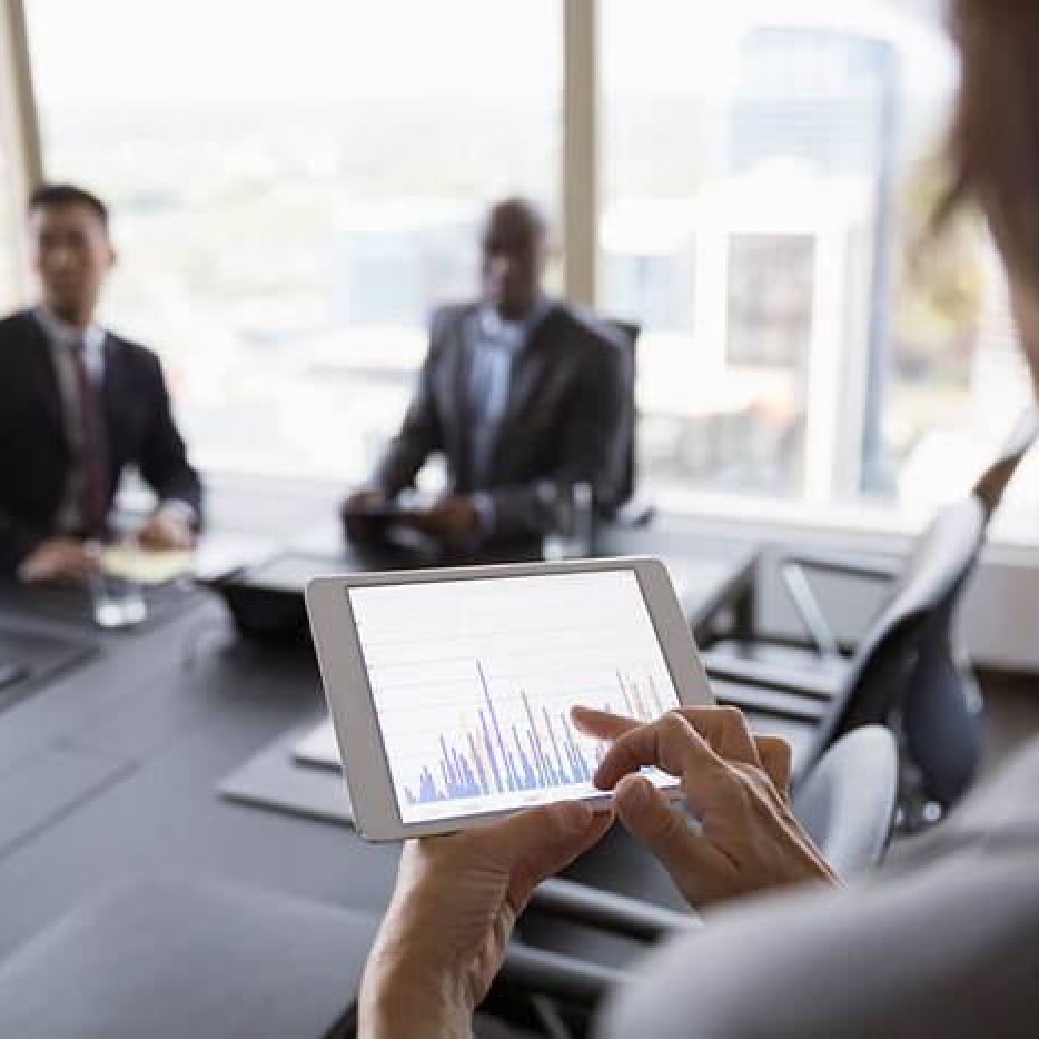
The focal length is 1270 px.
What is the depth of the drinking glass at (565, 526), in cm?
244.1
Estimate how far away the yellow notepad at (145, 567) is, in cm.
237.9
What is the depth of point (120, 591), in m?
2.22
